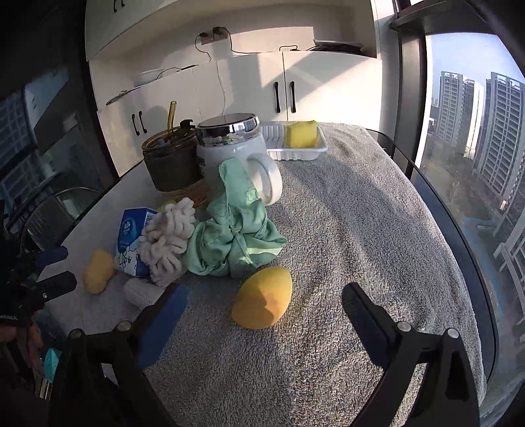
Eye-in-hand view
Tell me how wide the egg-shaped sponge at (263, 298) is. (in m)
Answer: 0.037 metres.
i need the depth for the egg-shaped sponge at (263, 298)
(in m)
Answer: 0.135 metres.
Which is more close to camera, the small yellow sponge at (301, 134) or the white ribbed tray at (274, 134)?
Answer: The small yellow sponge.
